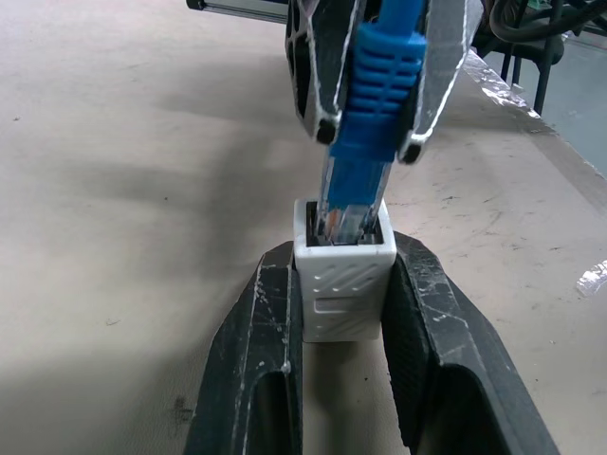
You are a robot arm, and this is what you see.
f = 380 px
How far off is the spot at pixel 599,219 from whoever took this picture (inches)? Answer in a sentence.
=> Along the camera's viewing axis, the spot at pixel 599,219 is 5.4 inches out.
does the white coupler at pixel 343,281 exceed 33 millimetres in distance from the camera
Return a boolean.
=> true
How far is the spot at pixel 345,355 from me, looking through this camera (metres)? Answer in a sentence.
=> Looking through the camera, the spot at pixel 345,355 is about 0.089 metres away.
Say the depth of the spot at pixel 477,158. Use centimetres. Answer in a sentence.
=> The camera is separated from the spot at pixel 477,158 by 15.7 centimetres.
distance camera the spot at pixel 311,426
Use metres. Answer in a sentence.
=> The spot at pixel 311,426 sits 0.077 metres from the camera.
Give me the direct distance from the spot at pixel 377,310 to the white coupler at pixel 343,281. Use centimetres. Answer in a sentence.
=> Measured in 3D, the distance from the spot at pixel 377,310 to the white coupler at pixel 343,281 is 1.3 centimetres.
